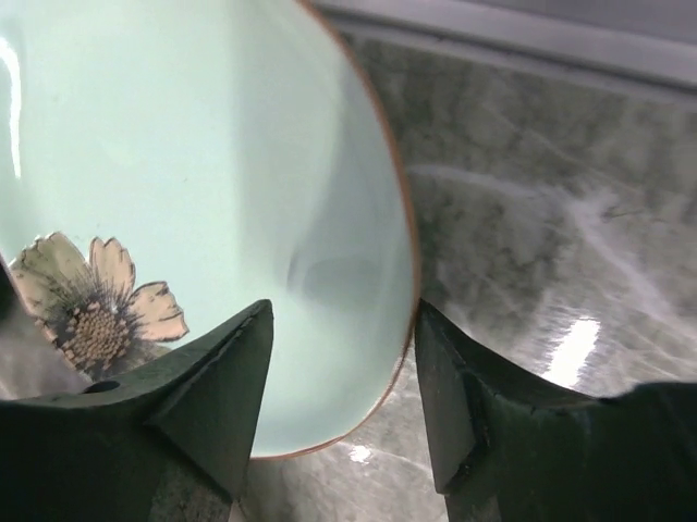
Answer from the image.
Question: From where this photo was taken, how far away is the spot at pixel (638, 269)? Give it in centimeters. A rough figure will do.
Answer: 12cm

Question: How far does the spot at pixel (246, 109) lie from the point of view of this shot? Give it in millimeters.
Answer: 146mm

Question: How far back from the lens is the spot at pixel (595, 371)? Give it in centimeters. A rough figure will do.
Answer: 14cm

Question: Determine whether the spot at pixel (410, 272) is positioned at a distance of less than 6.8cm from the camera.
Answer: no

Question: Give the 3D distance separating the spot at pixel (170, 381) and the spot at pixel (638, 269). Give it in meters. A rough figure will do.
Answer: 0.13m

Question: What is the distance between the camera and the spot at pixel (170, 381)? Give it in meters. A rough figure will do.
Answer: 0.08m

